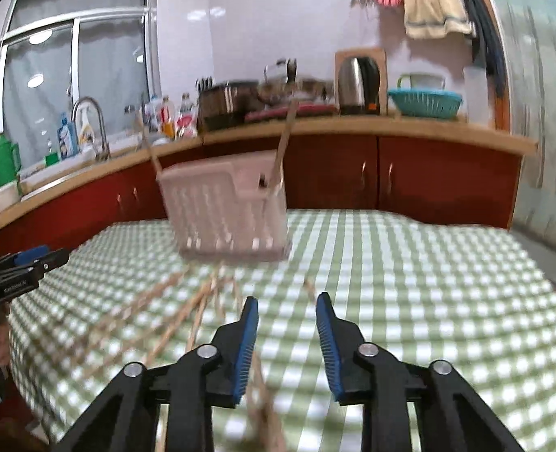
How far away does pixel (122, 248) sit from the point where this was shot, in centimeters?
Roughly 47.8 cm from the viewpoint.
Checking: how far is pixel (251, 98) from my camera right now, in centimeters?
Depth: 107.2 cm.
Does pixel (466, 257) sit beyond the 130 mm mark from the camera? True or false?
true
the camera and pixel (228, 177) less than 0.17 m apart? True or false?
false
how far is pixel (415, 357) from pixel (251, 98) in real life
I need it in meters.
My estimate is 1.179 m.
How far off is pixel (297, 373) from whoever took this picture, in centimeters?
18.5 cm from the camera.
